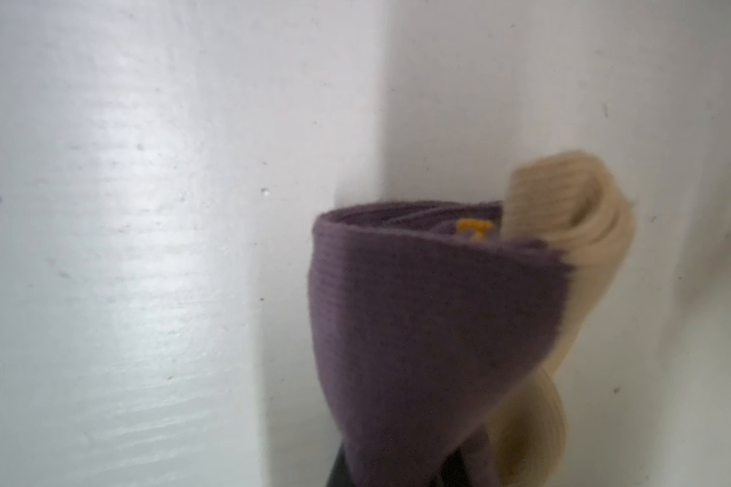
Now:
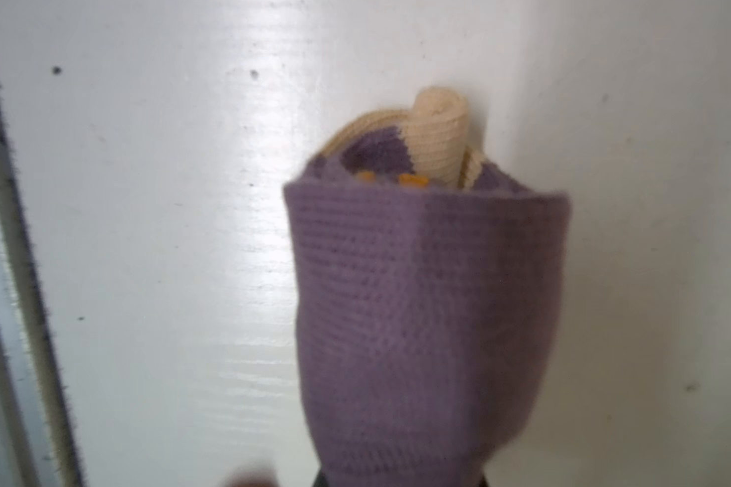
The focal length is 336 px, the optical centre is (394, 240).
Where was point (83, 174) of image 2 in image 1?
[38, 313]
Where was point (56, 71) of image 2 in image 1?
out of view
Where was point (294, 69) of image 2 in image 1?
[309, 181]
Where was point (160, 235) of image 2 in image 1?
[150, 364]
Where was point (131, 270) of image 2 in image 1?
[109, 410]
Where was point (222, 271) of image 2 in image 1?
[230, 386]
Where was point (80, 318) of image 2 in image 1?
[29, 486]
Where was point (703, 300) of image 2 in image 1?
[622, 325]
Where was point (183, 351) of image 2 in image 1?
[181, 483]
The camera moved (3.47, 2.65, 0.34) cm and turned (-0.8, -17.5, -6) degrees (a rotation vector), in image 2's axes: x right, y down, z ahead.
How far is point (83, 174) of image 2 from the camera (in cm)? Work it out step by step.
Match in image 1: (38, 313)
Lens distortion: small
Corrected for the turn = (38, 313) rotated by (0.8, 17.5, 6) degrees = (203, 268)
Disparity in x = 203 - 83 = 120 px
Pixels from centre = 203 - 394 = -191 px
Depth = (focal length * move right - pixels from centre * move ahead) / disparity = (336 * 3.47 - (-191) * 0.34) / 120 = (1165.92 - (-64.94)) / 120 = 1230.86 / 120 = 10.3 cm
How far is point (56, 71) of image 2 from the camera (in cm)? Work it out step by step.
Match in image 1: out of view, so can't triangulate
Depth by eye: about 9.5 cm
